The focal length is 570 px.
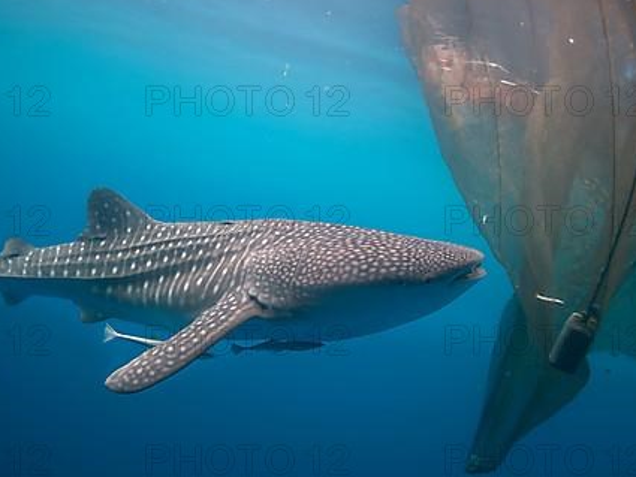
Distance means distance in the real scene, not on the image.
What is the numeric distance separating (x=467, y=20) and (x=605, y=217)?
3514mm

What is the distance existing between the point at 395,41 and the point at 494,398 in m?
14.7

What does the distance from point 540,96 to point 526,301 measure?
5.60 ft

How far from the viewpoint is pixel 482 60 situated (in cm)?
593

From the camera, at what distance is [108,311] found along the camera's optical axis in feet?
22.9

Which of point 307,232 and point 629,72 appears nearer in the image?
point 629,72

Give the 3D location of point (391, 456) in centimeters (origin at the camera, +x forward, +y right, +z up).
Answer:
(1423, 185, -553)

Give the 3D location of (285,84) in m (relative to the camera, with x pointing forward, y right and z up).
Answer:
(27.84, -1.63, 7.48)

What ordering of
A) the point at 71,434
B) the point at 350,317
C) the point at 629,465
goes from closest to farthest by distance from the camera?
the point at 350,317, the point at 71,434, the point at 629,465

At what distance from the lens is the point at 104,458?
43.5ft

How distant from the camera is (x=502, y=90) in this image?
531 centimetres

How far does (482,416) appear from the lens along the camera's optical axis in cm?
530

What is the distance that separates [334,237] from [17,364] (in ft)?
47.0

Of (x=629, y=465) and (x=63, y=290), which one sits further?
(x=629, y=465)

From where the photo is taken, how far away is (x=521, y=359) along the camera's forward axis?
4861 millimetres

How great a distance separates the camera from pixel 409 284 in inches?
182

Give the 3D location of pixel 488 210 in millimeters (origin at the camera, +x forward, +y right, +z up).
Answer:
(4887, 1441, 237)

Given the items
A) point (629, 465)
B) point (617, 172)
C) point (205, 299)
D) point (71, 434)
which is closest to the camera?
point (617, 172)

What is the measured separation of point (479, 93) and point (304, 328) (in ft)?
9.26

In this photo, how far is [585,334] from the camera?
10.8 feet

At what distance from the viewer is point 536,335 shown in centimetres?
426

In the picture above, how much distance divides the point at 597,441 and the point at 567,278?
554 inches

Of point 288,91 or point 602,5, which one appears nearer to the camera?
point 602,5
